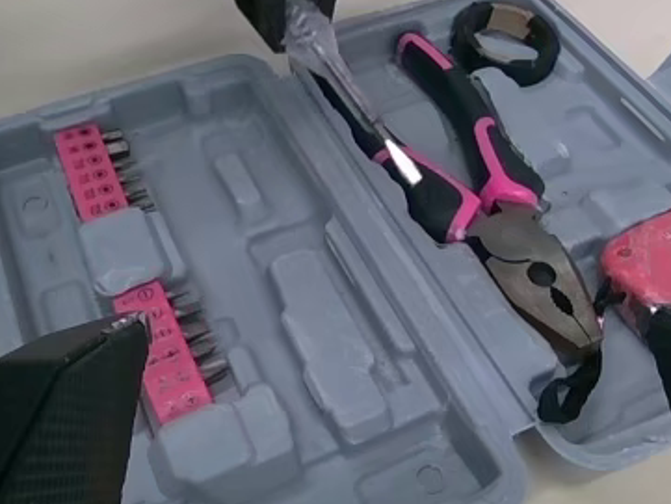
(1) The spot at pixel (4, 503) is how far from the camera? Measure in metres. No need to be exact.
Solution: 0.06 metres
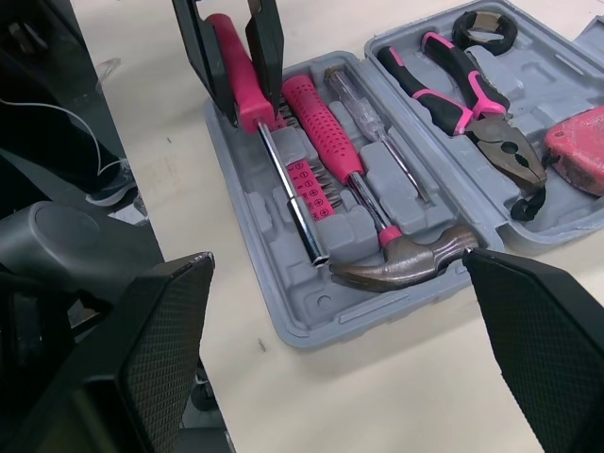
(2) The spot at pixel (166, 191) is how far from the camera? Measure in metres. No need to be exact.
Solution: 0.25 metres
